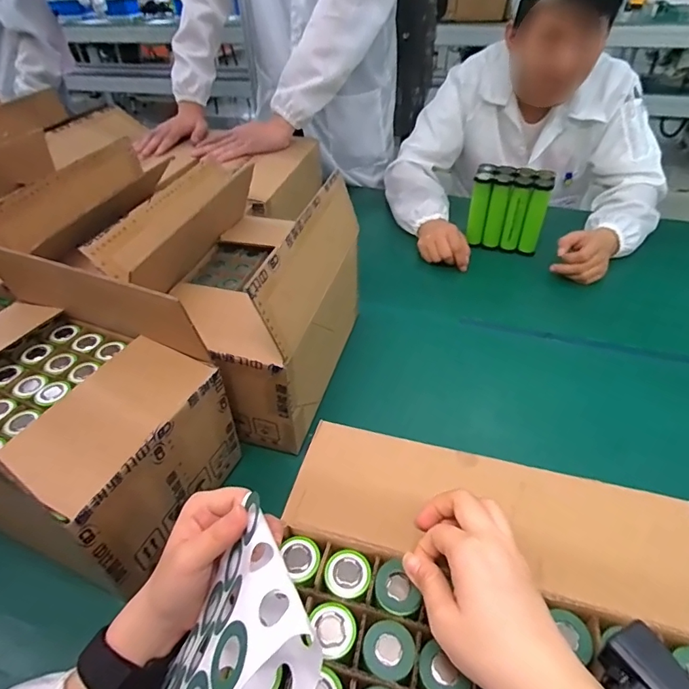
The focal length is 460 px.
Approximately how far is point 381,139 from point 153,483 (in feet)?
3.050

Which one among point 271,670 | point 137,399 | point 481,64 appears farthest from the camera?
point 481,64

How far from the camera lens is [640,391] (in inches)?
25.01

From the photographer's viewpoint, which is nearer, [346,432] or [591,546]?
[591,546]

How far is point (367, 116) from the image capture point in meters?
1.030

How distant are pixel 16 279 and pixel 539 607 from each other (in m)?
0.602

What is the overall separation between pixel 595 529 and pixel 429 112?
0.984m

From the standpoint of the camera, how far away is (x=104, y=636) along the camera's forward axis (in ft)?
1.024

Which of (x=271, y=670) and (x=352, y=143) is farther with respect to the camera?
(x=352, y=143)

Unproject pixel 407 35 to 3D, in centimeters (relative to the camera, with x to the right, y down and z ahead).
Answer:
(19.8, -98.1, 145.4)

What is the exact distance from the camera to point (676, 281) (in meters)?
0.828

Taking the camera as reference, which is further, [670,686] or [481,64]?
[481,64]

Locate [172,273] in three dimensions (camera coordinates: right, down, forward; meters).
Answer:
(-0.206, -0.085, 0.548)

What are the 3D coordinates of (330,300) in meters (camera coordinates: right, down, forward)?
(-0.018, -0.057, 0.589)

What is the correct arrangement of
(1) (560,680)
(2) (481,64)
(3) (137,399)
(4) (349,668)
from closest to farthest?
(1) (560,680), (4) (349,668), (3) (137,399), (2) (481,64)

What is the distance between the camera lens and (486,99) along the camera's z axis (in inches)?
39.62

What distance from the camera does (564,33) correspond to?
31.74 inches

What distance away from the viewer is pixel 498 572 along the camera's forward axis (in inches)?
10.19

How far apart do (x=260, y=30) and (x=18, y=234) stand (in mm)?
686

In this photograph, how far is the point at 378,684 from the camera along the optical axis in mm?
273

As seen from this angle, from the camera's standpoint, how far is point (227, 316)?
0.517 meters

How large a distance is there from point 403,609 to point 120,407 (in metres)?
0.327

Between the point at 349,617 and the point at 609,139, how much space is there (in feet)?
3.499
